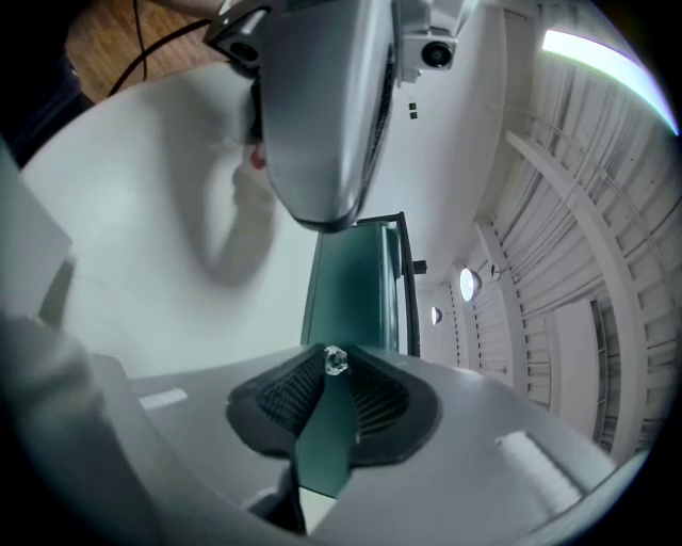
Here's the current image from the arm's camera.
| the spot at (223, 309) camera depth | 10.6 centimetres |
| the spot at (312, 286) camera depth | 20.5 centimetres |
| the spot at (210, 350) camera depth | 8.7 centimetres |
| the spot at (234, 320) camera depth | 11.4 centimetres |
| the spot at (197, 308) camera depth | 8.5 centimetres |
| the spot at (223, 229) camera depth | 11.1 centimetres |
